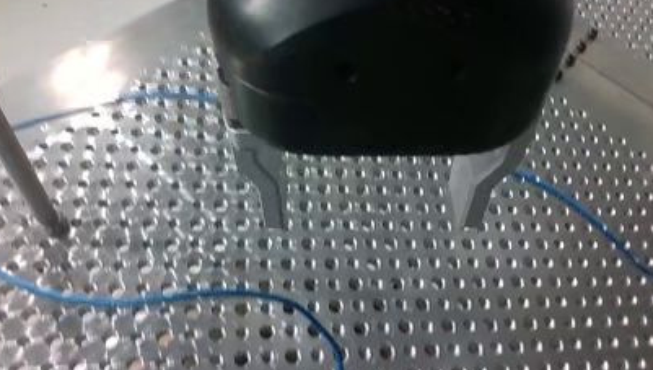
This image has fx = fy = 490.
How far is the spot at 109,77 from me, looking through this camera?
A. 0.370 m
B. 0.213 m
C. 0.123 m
A.

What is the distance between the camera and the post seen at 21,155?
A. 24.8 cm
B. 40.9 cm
A.

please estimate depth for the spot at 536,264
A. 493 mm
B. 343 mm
B.

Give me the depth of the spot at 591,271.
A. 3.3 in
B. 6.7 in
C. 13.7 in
C.

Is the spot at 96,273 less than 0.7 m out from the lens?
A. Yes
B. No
A.

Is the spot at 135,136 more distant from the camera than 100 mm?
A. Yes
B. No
A.

